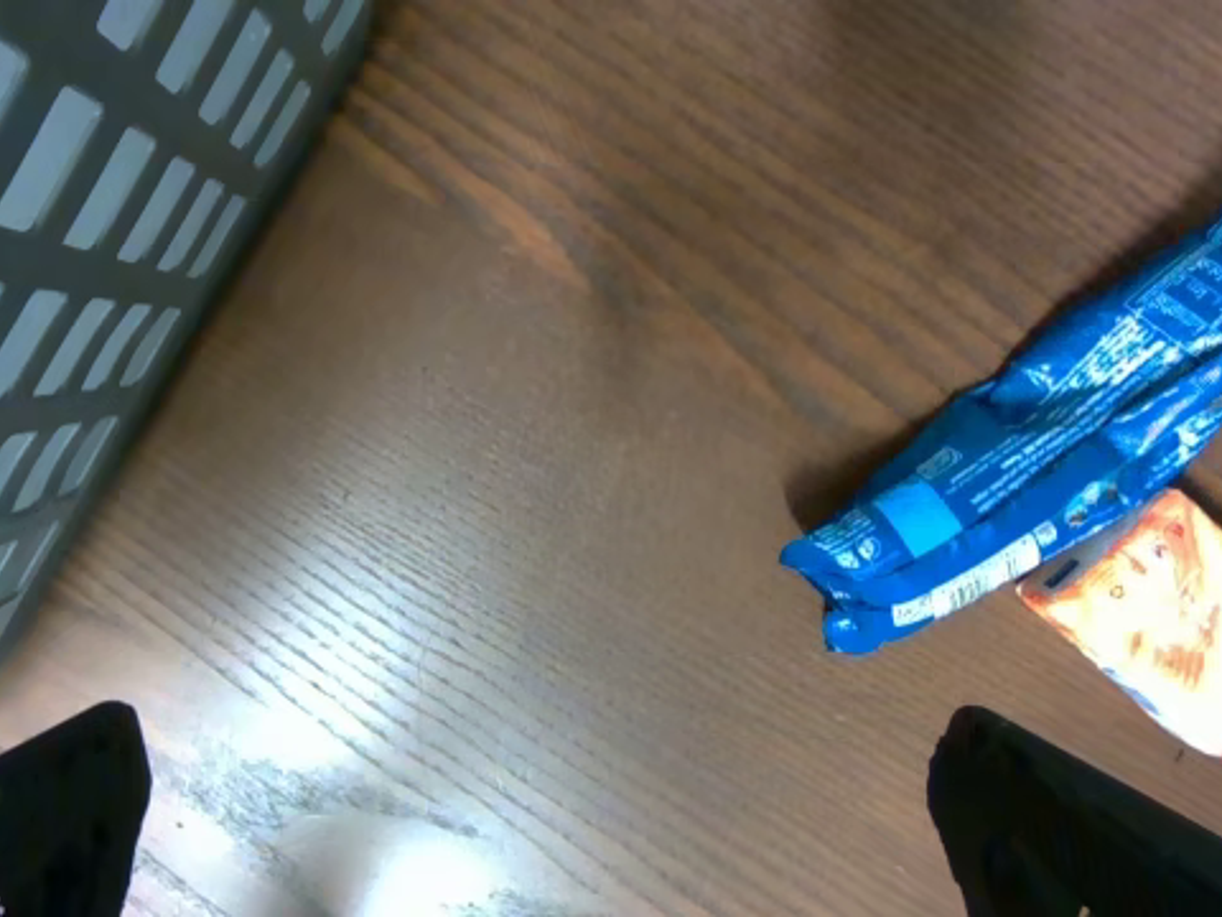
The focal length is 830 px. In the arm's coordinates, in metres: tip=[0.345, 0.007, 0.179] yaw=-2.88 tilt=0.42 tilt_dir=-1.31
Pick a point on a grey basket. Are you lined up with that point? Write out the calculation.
Grey basket: at (3, 169)
Spot straight below the gripper: (531, 535)
Offset right in the picture ≈ -0.086 m
Offset up in the picture ≈ 0.079 m
Picture right, in the arm's axes = (cos(yaw), sin(yaw)) = (cos(-2.88), sin(-2.88)) = (-0.966, -0.259)
Picture up, in the arm's axes = (-sin(yaw), cos(yaw)) = (0.259, -0.966)
Move = offset right × picture right + offset up × picture up = -0.086 × (-0.966, -0.259) + 0.079 × (0.259, -0.966) = (0.104, -0.054) m
Goal = tip + move = (0.345, 0.007) + (0.104, -0.054) = (0.449, -0.047) m
Distance to move = √(0.104² + (-0.054)²) = 0.117 m
Lined up (within 0.02 m)? 0.117 ≥ 0.02, so no
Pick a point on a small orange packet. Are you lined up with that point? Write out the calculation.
Small orange packet: at (1174, 610)
Spot straight below the gripper: (531, 535)
Offset right in the picture ≈ 0.198 m
Offset up in the picture ≈ -0.018 m
Picture right, in the arm's axes = (cos(yaw), sin(yaw)) = (cos(-2.88), sin(-2.88)) = (-0.966, -0.259)
Picture up, in the arm's axes = (-sin(yaw), cos(yaw)) = (0.259, -0.966)
Move = offset right × picture right + offset up × picture up = 0.198 × (-0.966, -0.259) + (-0.018) × (0.259, -0.966) = (-0.196, -0.034) m
Goal = tip + move = (0.345, 0.007) + (-0.196, -0.034) = (0.149, -0.027) m
Distance to move = √((-0.196)² + (-0.034)²) = 0.199 m
Lined up (within 0.02 m)? 0.199 ≥ 0.02, so no
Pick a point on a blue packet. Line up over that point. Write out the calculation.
Blue packet: at (1062, 441)
Spot straight below the gripper: (531, 535)
Offset right in the picture ≈ 0.166 m
Offset up in the picture ≈ 0.034 m
Picture right, in the arm's axes = (cos(yaw), sin(yaw)) = (cos(-2.88), sin(-2.88)) = (-0.966, -0.259)
Picture up, in the arm's axes = (-sin(yaw), cos(yaw)) = (0.259, -0.966)
Move = offset right × picture right + offset up × picture up = 0.166 × (-0.966, -0.259) + 0.034 × (0.259, -0.966) = (-0.152, -0.076) m
Goal = tip + move = (0.345, 0.007) + (-0.152, -0.076) = (0.193, -0.069) m
Distance to move = √((-0.152)² + (-0.076)²) = 0.170 m
Lined up to begin with (within 0.02 m)? 0.170 ≥ 0.02, so no
